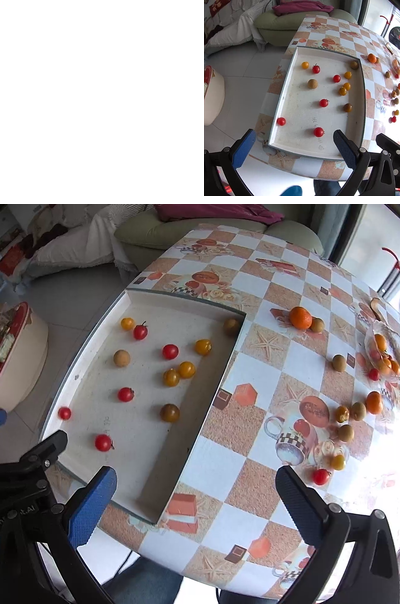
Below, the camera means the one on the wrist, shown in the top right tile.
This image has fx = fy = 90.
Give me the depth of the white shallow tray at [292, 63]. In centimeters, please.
It's roughly 24.6cm from the lens.
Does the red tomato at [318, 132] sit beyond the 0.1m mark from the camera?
yes
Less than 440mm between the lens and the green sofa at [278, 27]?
no
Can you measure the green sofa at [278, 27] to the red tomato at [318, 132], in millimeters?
Straight line: 906mm.
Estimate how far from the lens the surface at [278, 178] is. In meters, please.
The camera is 0.599m from the surface at [278, 178].
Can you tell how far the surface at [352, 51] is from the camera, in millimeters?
295mm, roughly.
